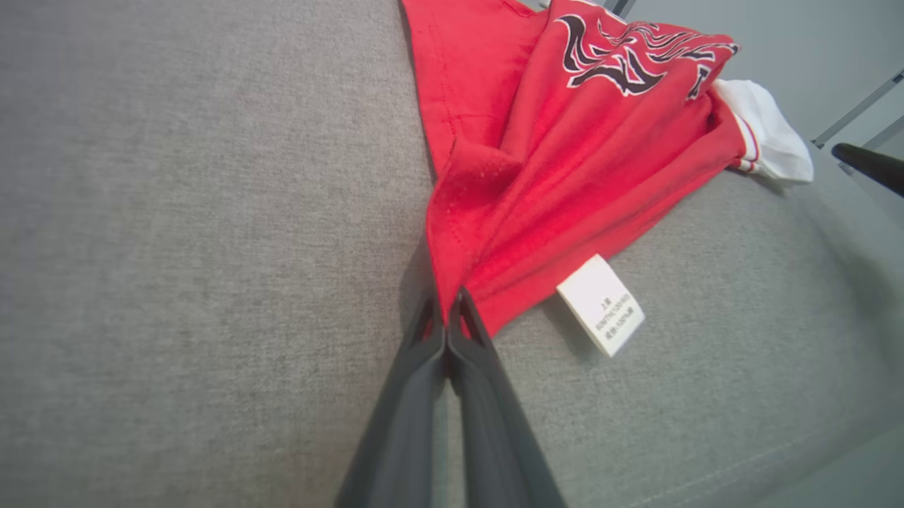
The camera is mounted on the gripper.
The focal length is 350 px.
Query: How broad is the small white tag? Answer in a sentence.
Result: The small white tag has a width of 1.2 inches.
Query: distance from camera to the small white tag? Answer in a sentence.
Result: Measured from the camera, the small white tag is 5.2 inches away.
Query: Could you estimate how far the red garment is from the camera? Answer in a sentence.
Result: The photo places the red garment at a depth of 7.0 inches.
